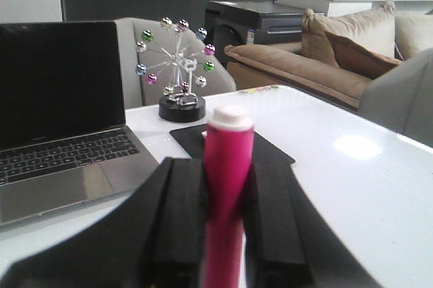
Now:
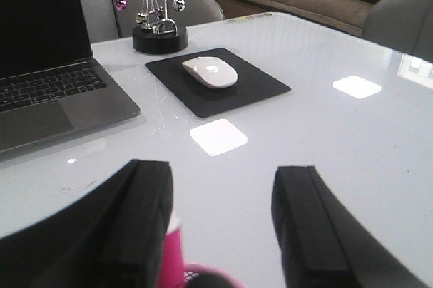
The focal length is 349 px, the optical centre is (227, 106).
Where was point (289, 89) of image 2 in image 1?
[293, 161]
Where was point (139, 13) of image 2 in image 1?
[166, 87]
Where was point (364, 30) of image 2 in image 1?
[360, 103]
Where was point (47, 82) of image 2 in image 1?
[88, 146]
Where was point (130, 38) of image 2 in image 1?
[156, 106]
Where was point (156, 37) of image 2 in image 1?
[179, 108]
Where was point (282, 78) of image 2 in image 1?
[288, 150]
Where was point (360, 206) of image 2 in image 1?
hidden
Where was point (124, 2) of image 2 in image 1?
[155, 78]
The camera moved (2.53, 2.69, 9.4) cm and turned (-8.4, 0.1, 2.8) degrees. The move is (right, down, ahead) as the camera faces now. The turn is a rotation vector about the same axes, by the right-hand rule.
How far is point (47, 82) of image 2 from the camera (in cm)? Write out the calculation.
In image 1: (88, 146)
Lens distortion: small
Without the rotation = (88, 146) rotated by (8.4, -0.1, -2.8) degrees = (89, 101)
Shift in x = 89 - 47 = 42 px
Pixels from centre = 89 - 227 = -138 px
Depth = (focal length * move right - pixels from centre * move ahead) / shift = (349 * 2.53 - (-138) * 9.4) / 42 = (882.97 - (-1297.2)) / 42 = 2180.17 / 42 = 51.9 cm
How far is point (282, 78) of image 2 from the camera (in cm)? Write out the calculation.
In image 1: (288, 150)
Lens distortion: small
Without the rotation = (288, 150) rotated by (8.4, -0.1, -2.8) degrees = (288, 96)
Shift in y = 96 - 78 = 18 px
Pixels from centre = 96 - 106 = -10 px
Depth = (focal length * move down - pixels from centre * move ahead) / shift = (349 * 2.69 - (-10) * 9.4) / 18 = (938.81 - (-94)) / 18 = 1032.81 / 18 = 57.4 cm
